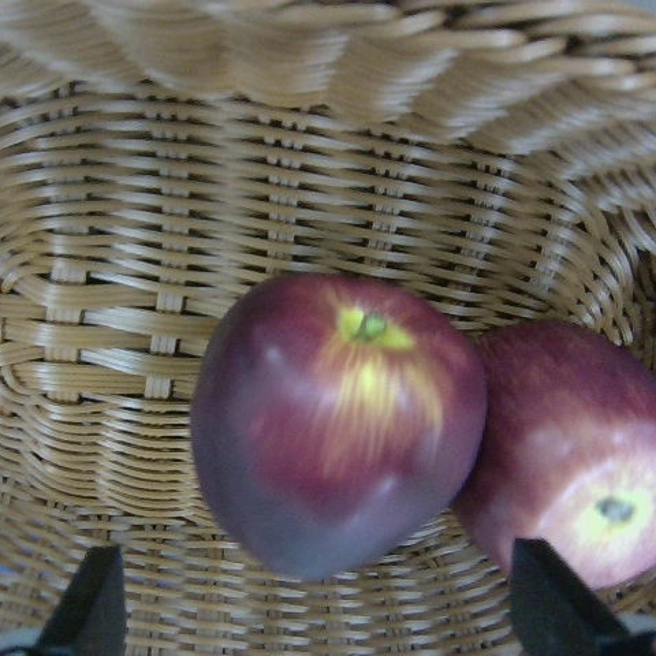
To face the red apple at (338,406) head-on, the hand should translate 0.6cm right and 3.8cm up.
